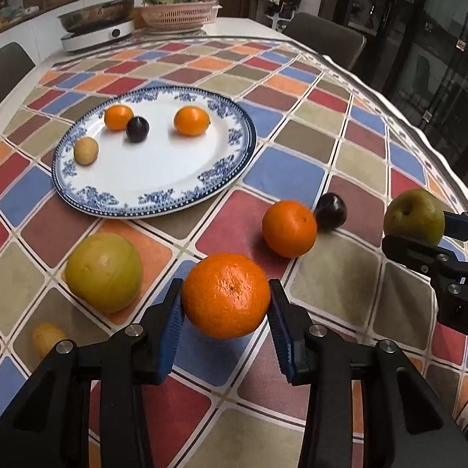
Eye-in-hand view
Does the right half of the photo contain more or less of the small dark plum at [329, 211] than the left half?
more
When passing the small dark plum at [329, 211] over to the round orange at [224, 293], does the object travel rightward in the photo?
no
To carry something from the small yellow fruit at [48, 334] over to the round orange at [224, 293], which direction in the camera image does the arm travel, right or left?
right
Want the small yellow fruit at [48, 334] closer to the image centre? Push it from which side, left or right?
left
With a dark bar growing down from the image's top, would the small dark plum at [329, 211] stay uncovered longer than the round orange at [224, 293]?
no
